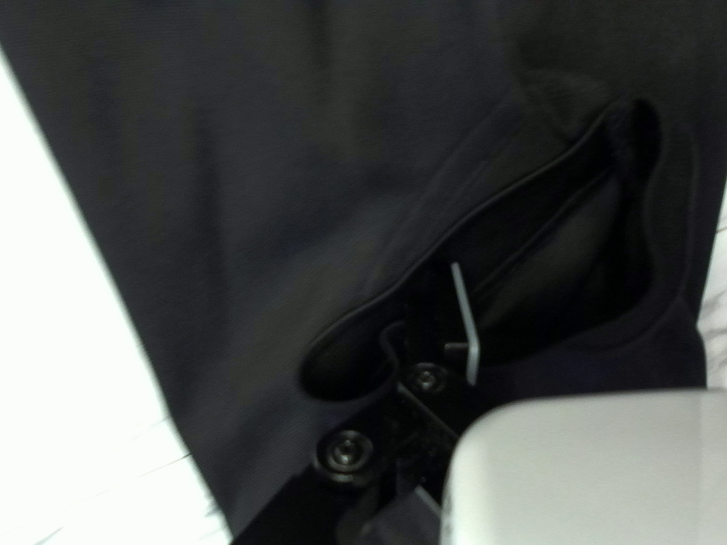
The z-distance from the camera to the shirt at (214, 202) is 0.144 m.
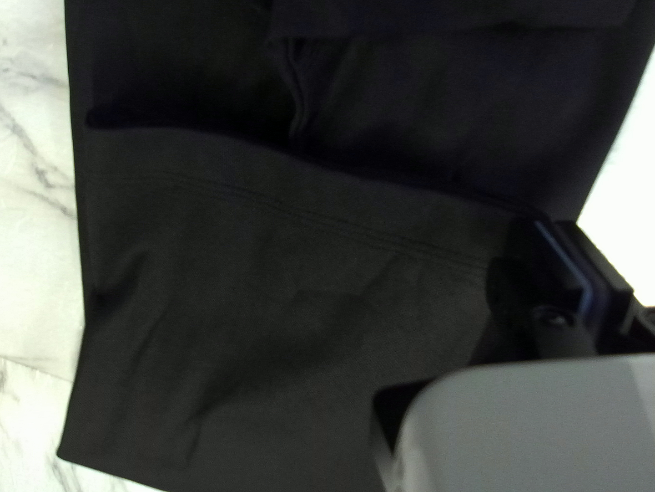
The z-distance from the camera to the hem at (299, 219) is 0.197 m.
